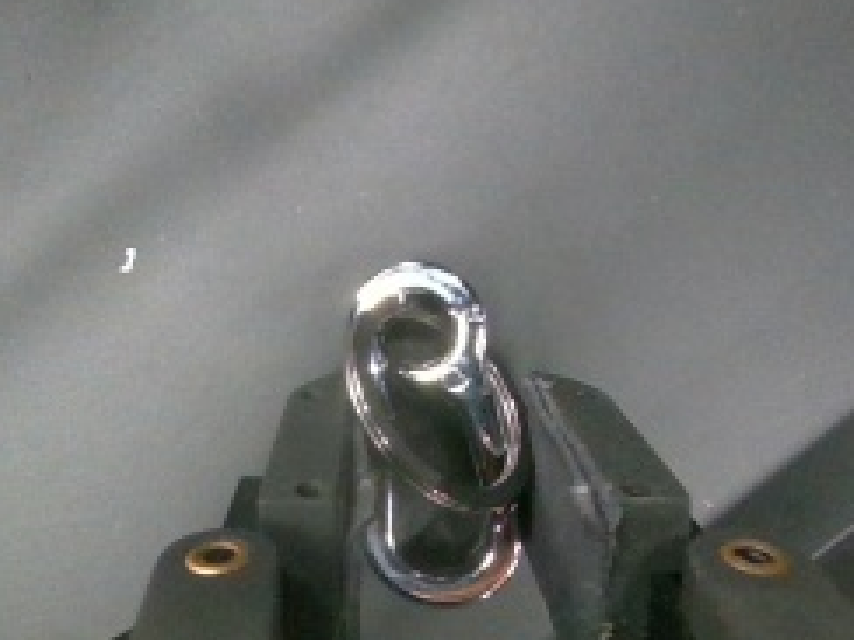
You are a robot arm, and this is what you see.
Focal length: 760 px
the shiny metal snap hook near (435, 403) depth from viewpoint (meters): 0.09
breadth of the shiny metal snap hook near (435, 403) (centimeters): 2
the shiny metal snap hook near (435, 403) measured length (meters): 0.05
